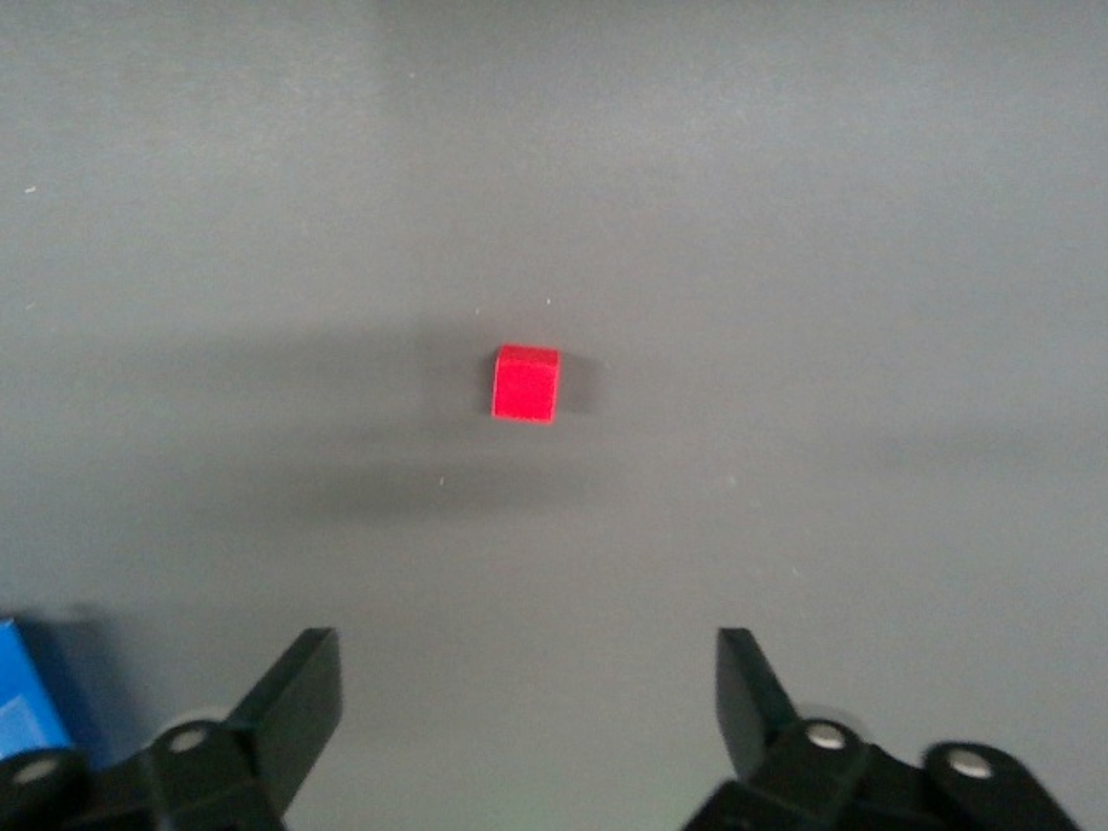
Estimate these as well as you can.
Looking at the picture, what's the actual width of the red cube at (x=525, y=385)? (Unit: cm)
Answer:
4
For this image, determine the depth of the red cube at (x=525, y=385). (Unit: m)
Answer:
0.39
